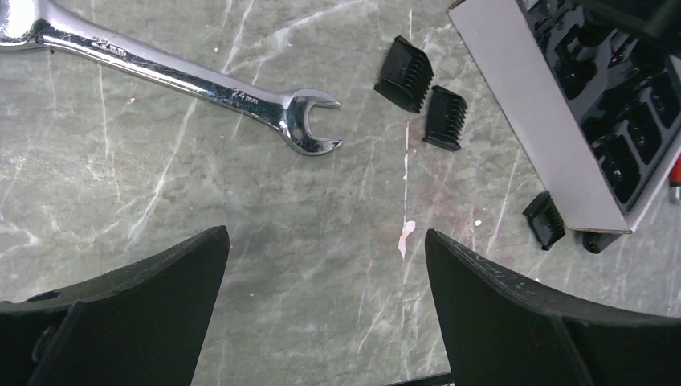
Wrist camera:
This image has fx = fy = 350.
Estimate the camera's range to the silver wrench at 201,80.
a: 13 centimetres b: 22 centimetres
Answer: b
farther from camera: the open box at 546,121 than point 490,361?
a: Yes b: No
Answer: a
checking depth order, point 534,293 or point 100,41 nearer the camera?
a: point 100,41 b: point 534,293
Answer: b
From the camera, how far is point 396,370?
a: 51 centimetres b: 29 centimetres c: 91 centimetres d: 162 centimetres
Answer: b
Is point 386,277 nearer to the point the photo was taken from than point 52,138?
a: No b: Yes
Answer: a
what's the real distance the silver wrench at 201,80 to the open box at 546,121
a: 16 centimetres b: 4 centimetres c: 8 centimetres d: 30 centimetres
Answer: d
From this vantage point, how far off is point 340,93?
a: 46 centimetres b: 27 centimetres
Answer: b
what's the real distance point 396,370 to point 534,293
a: 16 centimetres b: 56 centimetres c: 36 centimetres d: 24 centimetres
Answer: d
